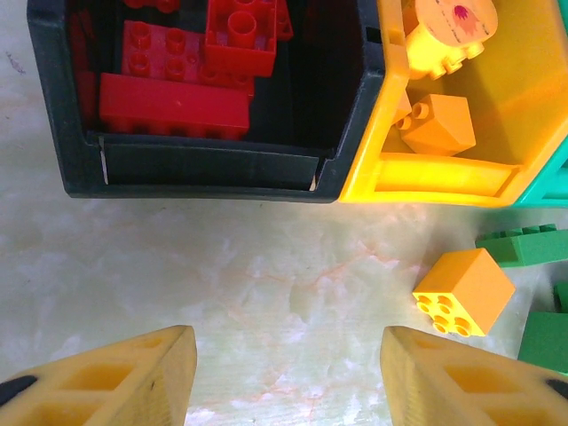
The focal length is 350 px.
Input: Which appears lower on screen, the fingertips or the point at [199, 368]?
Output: The point at [199, 368]
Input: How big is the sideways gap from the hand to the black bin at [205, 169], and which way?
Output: 3.6 cm to the left
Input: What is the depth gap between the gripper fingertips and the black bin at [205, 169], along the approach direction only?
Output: 6.9 cm
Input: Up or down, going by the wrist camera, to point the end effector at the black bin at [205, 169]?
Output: Up
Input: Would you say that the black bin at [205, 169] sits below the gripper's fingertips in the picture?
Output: No
